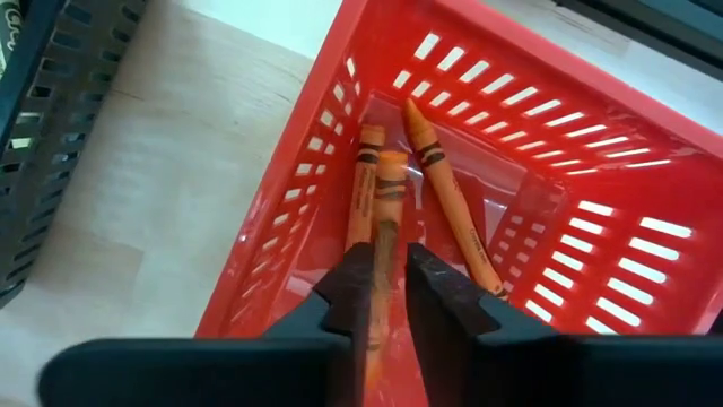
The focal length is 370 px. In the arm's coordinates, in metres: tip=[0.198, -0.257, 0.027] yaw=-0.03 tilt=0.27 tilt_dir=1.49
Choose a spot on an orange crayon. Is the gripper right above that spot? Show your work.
Orange crayon: pixel (423, 135)
Where the gripper would land: (390, 257)
Offset right in the image ≈ 0.012 m
Offset up in the image ≈ 0.039 m
Image right, in the arm's axes = (cos(yaw), sin(yaw)) = (cos(-0.03), sin(-0.03)) = (1.000, -0.030)
Image up, in the arm's axes = (-sin(yaw), cos(yaw)) = (0.030, 1.000)
Move = offset right · image right + offset up · image up = 0.012 · (1.000, -0.030) + 0.039 · (0.030, 1.000) = (0.013, 0.039) m
Goal = tip + move = (0.198, -0.257) + (0.013, 0.039) = (0.211, -0.218) m
Length of the move = √(0.013² + 0.039²) = 0.041 m
Lined up (within 0.02 m)? 0.041 ≥ 0.02, so no
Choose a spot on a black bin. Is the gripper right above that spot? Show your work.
Black bin: pixel (76, 34)
Where the gripper would land: (390, 257)
Offset right in the image ≈ -0.078 m
Offset up in the image ≈ 0.060 m
Image right, in the arm's axes = (cos(yaw), sin(yaw)) = (cos(-0.03), sin(-0.03)) = (1.000, -0.030)
Image up, in the arm's axes = (-sin(yaw), cos(yaw)) = (0.030, 1.000)
Move = offset right · image right + offset up · image up = -0.078 · (1.000, -0.030) + 0.060 · (0.030, 1.000) = (-0.076, 0.062) m
Goal = tip + move = (0.198, -0.257) + (-0.076, 0.062) = (0.122, -0.195) m
Length of the move = √((-0.076)² + 0.062²) = 0.098 m
Lined up (within 0.02 m)? 0.098 ≥ 0.02, so no
